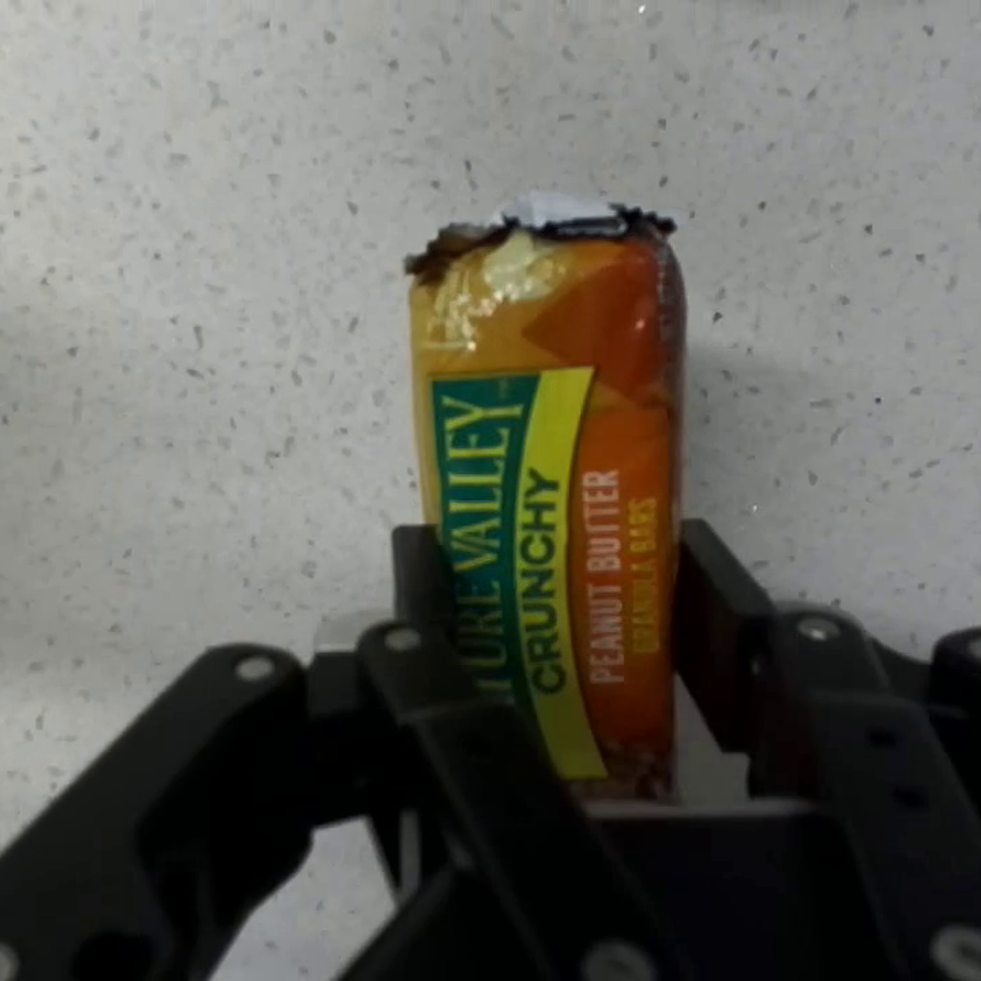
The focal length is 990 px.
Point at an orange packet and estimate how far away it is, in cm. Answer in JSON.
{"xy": [538, 409], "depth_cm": 14.4}
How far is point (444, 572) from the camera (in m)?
0.152
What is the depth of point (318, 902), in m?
0.264
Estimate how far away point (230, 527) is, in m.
0.239
